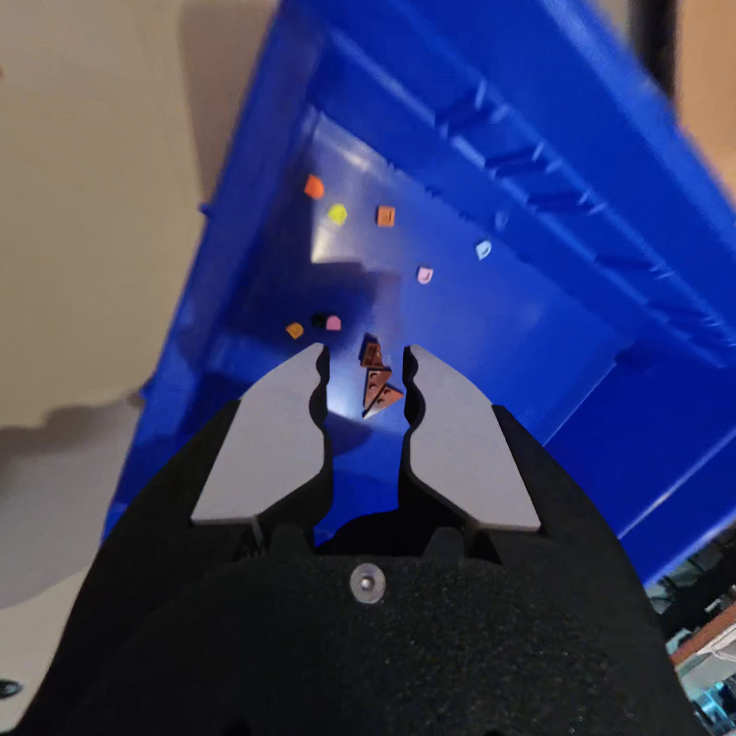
<question>Of the surface at (146, 310) and the surface at (362, 133), which is a longer way from the camera?</question>
<answer>The surface at (146, 310)</answer>
<question>Of the surface at (500, 276) and the surface at (128, 153), which is a longer way from the camera?</question>
<answer>The surface at (500, 276)</answer>
<question>Of the surface at (198, 52) and the surface at (257, 409), which is a longer way from the camera?</question>
<answer>The surface at (198, 52)</answer>
<question>If I'm looking through this camera, how far away is the surface at (668, 28)? Give it in centimetres.</question>
<answer>13.5 centimetres</answer>
<question>How far apart are the surface at (668, 28) and the surface at (146, 310) in real space, point to point? Give it in centimetres.</question>
<answer>26.9 centimetres</answer>
<question>Compute the norm of the vector from the surface at (128, 153) to the surface at (362, 133). Give it in centimetres.</question>
<answer>9.6 centimetres</answer>
